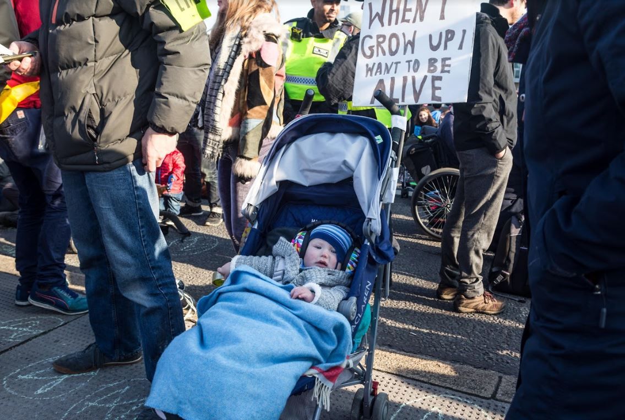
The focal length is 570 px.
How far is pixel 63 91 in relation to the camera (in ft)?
8.02

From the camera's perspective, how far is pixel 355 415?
8.41 ft

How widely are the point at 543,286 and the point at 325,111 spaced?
10.8 feet

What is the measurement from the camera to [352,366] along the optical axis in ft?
7.36

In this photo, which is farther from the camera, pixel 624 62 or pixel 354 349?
pixel 354 349

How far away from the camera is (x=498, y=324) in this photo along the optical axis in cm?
388

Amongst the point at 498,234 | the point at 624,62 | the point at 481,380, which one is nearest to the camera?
the point at 624,62

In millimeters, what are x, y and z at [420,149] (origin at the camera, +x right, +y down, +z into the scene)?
(1229, -693, 6453)

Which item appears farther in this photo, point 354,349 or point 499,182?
point 499,182

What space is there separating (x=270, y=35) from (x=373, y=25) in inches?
26.9

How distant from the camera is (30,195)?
3746mm

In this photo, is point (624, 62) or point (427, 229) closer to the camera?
point (624, 62)

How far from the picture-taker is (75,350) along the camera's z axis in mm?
3275

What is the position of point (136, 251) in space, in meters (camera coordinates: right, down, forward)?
(-0.80, 0.19, 2.59)

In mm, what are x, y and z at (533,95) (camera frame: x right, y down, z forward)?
(626, -323, 1604)

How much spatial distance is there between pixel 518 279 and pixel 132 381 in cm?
276

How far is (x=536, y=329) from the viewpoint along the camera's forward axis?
1.63 m

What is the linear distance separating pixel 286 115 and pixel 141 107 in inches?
98.4

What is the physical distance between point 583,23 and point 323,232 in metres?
1.52

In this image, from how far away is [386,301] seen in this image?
13.9ft

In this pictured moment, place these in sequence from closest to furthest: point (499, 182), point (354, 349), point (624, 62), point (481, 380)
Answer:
point (624, 62)
point (354, 349)
point (481, 380)
point (499, 182)

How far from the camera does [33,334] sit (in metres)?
3.44

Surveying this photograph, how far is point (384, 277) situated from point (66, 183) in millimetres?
1593
